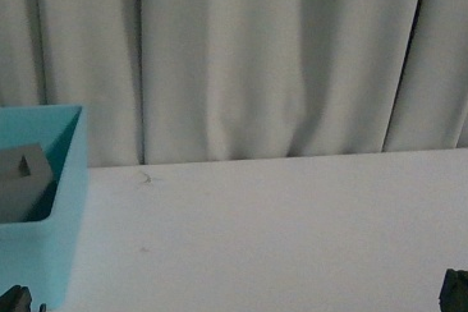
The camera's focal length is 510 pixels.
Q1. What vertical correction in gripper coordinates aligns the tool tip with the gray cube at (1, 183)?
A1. Down: 6.9 in

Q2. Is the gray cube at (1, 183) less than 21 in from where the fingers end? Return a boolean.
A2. True

